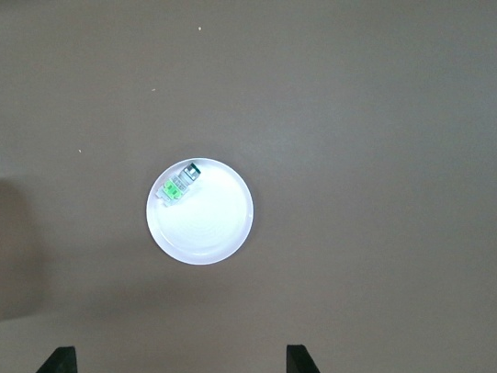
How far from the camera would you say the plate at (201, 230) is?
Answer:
63.1 centimetres.
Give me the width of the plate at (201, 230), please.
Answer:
18.6 centimetres.
